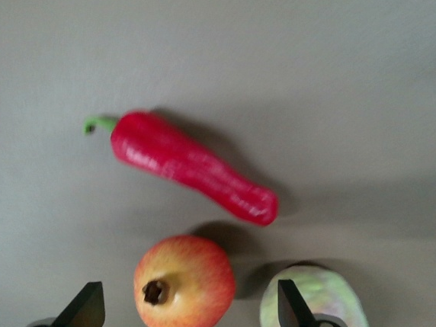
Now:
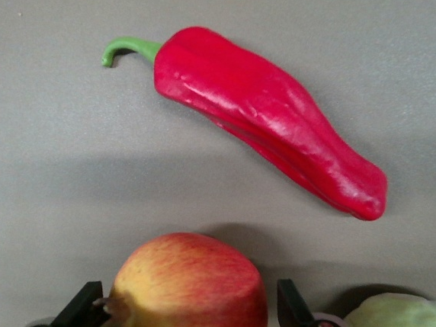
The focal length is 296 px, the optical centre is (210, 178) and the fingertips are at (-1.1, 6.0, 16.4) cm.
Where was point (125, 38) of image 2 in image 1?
[93, 117]
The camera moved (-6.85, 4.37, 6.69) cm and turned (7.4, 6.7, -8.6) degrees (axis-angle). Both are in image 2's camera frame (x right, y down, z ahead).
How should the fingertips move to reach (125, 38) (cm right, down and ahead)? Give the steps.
In image 1: (93, 117)
Lens distortion: small
With the camera's turn undone = (93, 117) rotated by (-7.4, -6.7, 8.6) degrees = (62, 134)
Shift in y = 134 − 38 = 96 px
Pixels from centre = 134 − 178 = -44 px
Depth = (focal length × move down − pixels from centre × move ahead) / shift = (296 × 4.37 − (-44) × 6.69) / 96 = (1293.52 − (-294.36)) / 96 = 1587.88 / 96 = 16.5 cm
Right of the camera = (x − centre x) × depth / focal length = (125 − 210) × 16.5 / 296 = -4.7 cm
Down from the camera = (y − centre y) × depth / focal length = (38 − 178) × 16.5 / 296 = -7.8 cm
From the fingertips = (right, down, depth) − fingertips = (-4.7, -7.8, 16.5) − (-1.1, 6.0, 16.4) = (-3.6, -13.8, 0.1) cm
Is that point where the fingertips would close? no
